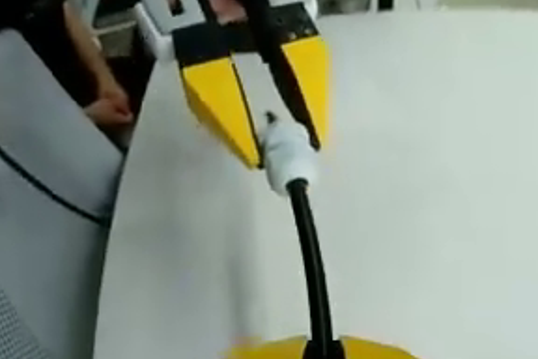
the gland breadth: 2 centimetres.
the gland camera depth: 15 centimetres.
